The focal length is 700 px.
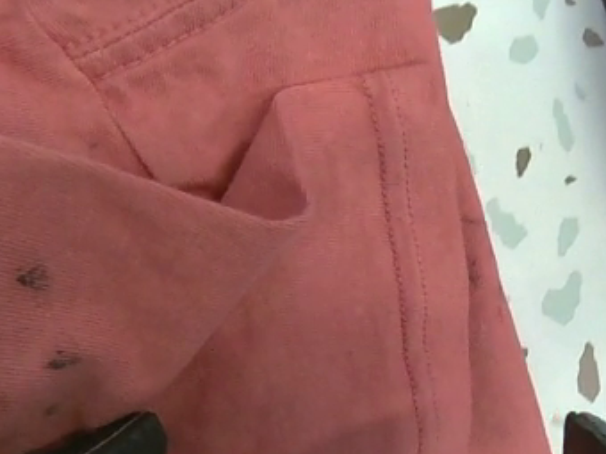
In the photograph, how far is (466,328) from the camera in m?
0.175

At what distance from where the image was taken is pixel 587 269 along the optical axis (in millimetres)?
225

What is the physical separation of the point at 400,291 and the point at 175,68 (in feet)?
0.225

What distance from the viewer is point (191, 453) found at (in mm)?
143

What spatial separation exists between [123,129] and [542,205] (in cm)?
13.3

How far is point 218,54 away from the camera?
15.2 cm

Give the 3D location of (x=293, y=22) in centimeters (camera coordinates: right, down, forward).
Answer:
(-0.2, -4.5, 16.0)

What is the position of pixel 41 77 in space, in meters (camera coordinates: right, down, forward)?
(-0.047, -0.026, 0.137)

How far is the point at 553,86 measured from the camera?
222 mm

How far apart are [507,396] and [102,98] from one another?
126mm

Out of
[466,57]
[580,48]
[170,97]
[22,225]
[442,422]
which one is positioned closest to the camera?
[22,225]

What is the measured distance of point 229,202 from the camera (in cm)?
15.1

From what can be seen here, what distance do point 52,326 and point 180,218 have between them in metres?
0.029

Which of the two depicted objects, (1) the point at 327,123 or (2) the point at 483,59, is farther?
(2) the point at 483,59

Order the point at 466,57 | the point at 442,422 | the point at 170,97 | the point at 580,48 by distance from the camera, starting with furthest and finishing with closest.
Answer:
the point at 580,48, the point at 466,57, the point at 442,422, the point at 170,97

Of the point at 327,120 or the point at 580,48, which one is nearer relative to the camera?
the point at 327,120

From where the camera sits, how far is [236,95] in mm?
154

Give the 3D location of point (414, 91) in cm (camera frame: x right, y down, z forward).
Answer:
(2.8, -3.3, 17.2)

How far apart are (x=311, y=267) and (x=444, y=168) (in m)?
0.046

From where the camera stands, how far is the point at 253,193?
151mm

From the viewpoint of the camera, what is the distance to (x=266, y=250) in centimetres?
14.2

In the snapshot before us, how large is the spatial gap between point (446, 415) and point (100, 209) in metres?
0.097

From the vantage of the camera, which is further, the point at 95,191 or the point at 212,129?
the point at 212,129
